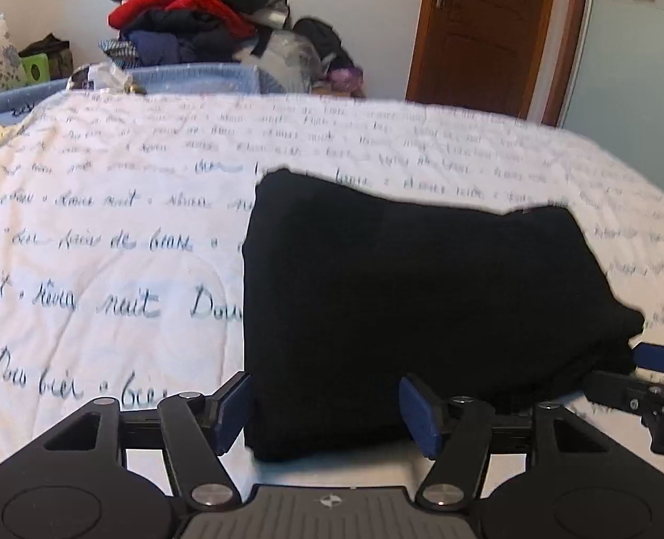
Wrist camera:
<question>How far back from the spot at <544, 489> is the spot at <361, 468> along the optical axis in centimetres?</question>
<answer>Around 11.0 centimetres.</answer>
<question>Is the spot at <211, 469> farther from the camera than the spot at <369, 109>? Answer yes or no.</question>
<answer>No.</answer>
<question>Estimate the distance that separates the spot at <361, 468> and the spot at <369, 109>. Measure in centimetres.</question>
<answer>Around 58.3 centimetres.</answer>
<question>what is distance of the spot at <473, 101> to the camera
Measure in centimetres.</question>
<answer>Around 240.7 centimetres.</answer>
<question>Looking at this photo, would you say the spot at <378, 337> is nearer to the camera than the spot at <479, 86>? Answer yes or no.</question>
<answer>Yes.</answer>
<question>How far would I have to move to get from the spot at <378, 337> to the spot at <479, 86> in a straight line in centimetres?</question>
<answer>Around 267.8 centimetres.</answer>
